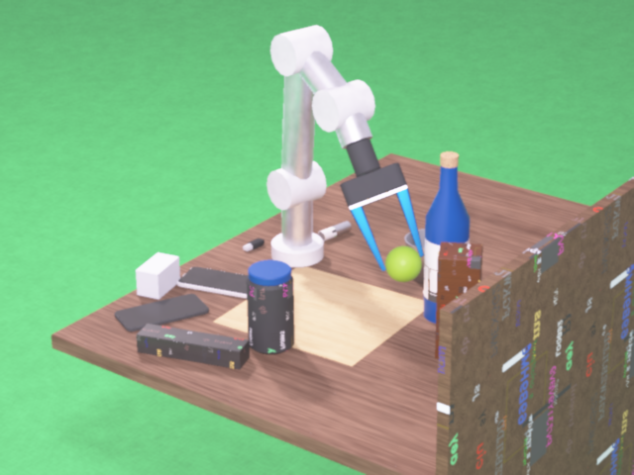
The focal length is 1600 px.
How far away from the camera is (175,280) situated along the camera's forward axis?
9.535ft

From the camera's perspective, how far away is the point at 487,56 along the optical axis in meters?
6.39

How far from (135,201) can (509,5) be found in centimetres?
256.2

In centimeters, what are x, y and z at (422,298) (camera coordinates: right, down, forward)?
(18.9, 10.9, 285.4)

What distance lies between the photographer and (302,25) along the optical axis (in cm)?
679.0

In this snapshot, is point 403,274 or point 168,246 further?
point 168,246

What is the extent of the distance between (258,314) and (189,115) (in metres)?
3.25

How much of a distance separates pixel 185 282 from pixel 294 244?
0.720 feet

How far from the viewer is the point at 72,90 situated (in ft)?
19.90

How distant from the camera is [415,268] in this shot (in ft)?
8.95

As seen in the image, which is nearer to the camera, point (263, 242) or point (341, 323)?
point (341, 323)

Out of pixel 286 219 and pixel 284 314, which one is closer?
pixel 284 314

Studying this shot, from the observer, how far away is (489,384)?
7.590 ft

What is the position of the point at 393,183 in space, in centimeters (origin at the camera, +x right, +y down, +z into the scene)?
(13.3, -9.3, 275.5)

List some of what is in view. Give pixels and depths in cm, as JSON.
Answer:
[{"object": "phone", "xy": [215, 281], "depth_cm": 290.3}, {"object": "battery", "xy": [335, 231], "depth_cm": 308.0}]

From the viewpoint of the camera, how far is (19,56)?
643.8 centimetres

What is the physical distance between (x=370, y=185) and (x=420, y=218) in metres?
0.43

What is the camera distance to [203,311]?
280.0 cm
